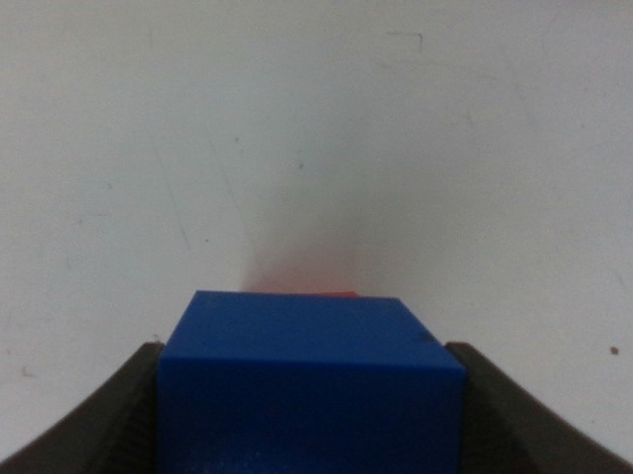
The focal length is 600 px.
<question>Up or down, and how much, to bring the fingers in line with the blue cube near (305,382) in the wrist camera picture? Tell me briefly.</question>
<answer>Jog 2 millimetres up.</answer>
